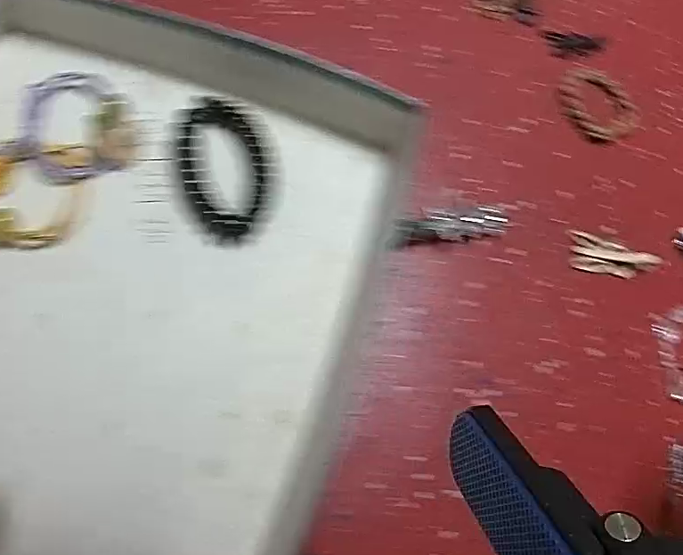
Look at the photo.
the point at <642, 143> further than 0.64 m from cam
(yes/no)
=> No.
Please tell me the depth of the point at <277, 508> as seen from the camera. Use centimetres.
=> It's roughly 19.2 cm from the lens.
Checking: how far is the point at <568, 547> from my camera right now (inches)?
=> Its depth is about 2.9 in.
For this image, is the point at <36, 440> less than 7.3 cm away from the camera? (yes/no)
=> No.
